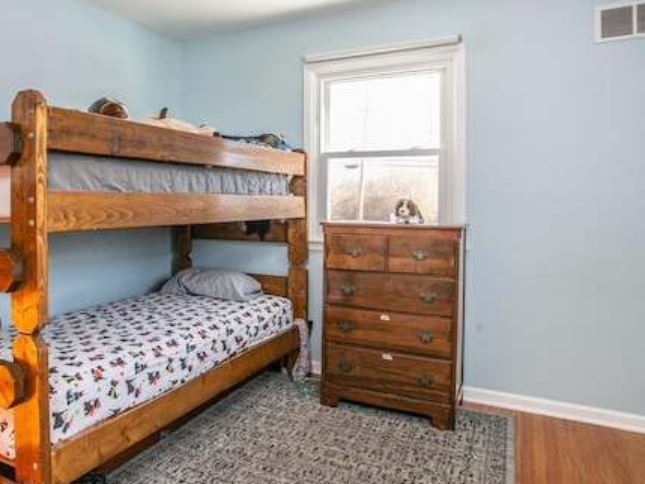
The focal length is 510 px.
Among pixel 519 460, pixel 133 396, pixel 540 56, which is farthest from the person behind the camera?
pixel 540 56

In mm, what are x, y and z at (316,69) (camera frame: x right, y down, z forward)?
(-48, -1096, 3271)

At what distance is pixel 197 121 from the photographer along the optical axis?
12.0 feet

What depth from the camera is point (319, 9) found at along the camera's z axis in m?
3.16

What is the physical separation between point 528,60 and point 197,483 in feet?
8.66

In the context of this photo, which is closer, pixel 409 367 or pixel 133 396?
pixel 133 396

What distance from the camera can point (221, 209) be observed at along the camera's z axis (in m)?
2.37

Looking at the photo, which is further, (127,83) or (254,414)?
(127,83)

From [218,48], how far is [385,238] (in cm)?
191

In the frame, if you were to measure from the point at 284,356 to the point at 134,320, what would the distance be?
1.19 meters

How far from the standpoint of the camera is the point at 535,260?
2.93 m

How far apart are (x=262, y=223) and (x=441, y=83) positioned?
1.39 m

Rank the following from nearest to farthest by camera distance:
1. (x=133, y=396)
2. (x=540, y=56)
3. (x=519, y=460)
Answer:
1. (x=133, y=396)
2. (x=519, y=460)
3. (x=540, y=56)

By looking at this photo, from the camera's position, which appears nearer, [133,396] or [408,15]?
[133,396]

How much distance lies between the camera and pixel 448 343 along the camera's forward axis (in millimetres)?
2647

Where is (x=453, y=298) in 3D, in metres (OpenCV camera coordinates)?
(0.63, 0.27, 2.62)

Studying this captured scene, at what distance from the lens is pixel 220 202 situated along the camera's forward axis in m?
2.35

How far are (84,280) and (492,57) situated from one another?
8.61 feet

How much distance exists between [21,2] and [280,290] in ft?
7.23

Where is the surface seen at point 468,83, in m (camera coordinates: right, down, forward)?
(0.80, -0.89, 2.99)

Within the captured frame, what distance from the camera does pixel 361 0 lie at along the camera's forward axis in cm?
305

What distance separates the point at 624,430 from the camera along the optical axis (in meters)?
2.79

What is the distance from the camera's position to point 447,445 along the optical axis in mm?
2496
